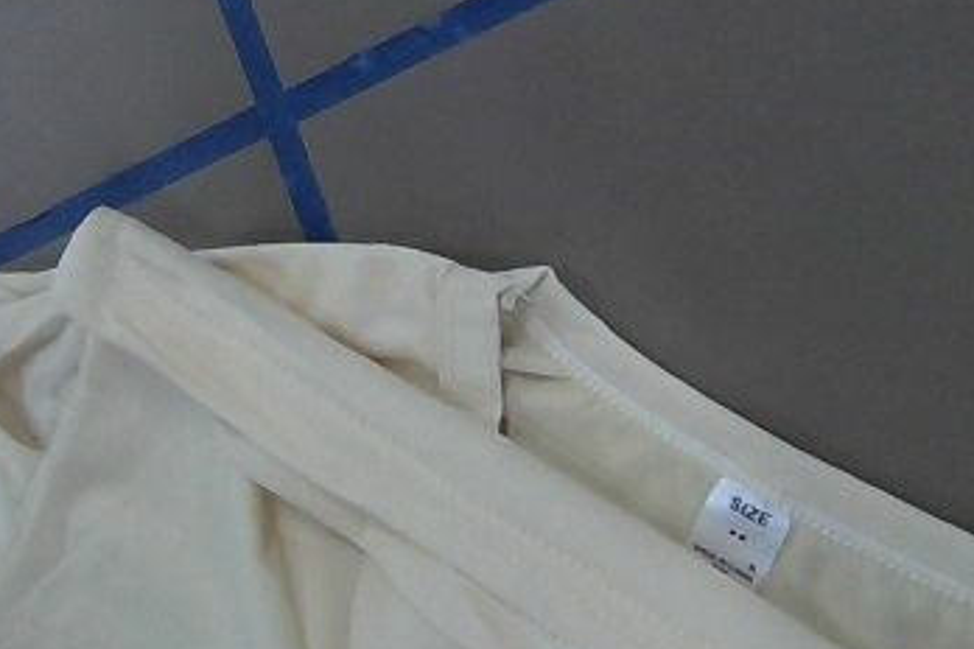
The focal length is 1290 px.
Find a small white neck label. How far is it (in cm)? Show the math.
Pixel: (737, 532)
Opposite edges: (700, 510), (779, 553)
Size in the image = √((779 − 700)² + (553 − 510)²) = 90 px
Physical size ≈ 2.1 cm
Depth = focal length × physical size ÷ size in the image = 1290 × 2.1 ÷ 90 = 30.1 cm
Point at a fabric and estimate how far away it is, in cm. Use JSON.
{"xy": [253, 527], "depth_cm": 36.8}
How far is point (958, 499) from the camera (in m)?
0.297
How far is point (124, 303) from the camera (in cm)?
35.7
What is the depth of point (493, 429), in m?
0.337
